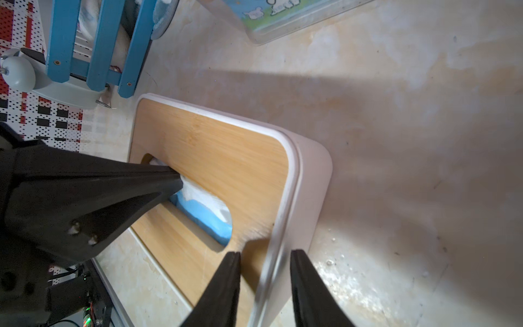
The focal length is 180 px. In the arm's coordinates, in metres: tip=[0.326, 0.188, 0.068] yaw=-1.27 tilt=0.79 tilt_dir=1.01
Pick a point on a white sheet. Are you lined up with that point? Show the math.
White sheet: at (204, 197)
Going straight down, the gripper lands at: (264, 265)
Offset right in the image ≈ -0.049 m
Offset up in the image ≈ 0.030 m
Image right, in the arm's axes = (cos(yaw), sin(yaw)) = (cos(-1.27), sin(-1.27)) = (0.296, -0.955)
Image up, in the arm's axes = (-sin(yaw), cos(yaw)) = (0.955, 0.296)
Move = offset right × image right + offset up × image up = -0.049 × (0.296, -0.955) + 0.030 × (0.955, 0.296) = (0.014, 0.056) m
New position = tip + move = (0.326, 0.188) + (0.014, 0.056) = (0.340, 0.244) m
Distance to move = √(0.014² + 0.056²) = 0.058 m
Lined up (within 0.02 m)? 0.058 ≥ 0.02, so no
